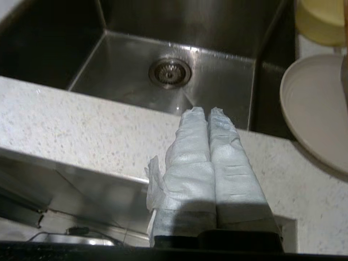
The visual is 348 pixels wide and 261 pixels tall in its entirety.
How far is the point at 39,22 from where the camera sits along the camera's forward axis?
1.555 feet

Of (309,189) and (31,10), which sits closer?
(309,189)

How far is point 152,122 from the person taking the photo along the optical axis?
0.30 metres

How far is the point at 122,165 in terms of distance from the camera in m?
0.27

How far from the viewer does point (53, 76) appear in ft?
1.78

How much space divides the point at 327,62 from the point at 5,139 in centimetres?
44.4

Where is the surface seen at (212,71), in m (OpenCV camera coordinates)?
(0.110, -0.166, 0.652)

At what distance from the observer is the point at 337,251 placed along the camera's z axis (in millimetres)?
222

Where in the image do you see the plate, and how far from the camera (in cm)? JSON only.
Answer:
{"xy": [333, 119], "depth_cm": 29.3}

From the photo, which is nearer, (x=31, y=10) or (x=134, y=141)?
(x=134, y=141)

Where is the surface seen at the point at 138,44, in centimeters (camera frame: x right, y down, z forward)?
(-10.3, -25.5, 69.8)

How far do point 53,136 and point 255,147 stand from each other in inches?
9.61

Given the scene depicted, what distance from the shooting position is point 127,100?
59.8cm

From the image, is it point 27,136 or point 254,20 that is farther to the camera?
point 254,20

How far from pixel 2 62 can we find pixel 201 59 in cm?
46.9

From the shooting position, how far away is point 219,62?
670 mm

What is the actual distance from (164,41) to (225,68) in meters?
0.20

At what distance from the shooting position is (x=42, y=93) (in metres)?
0.32
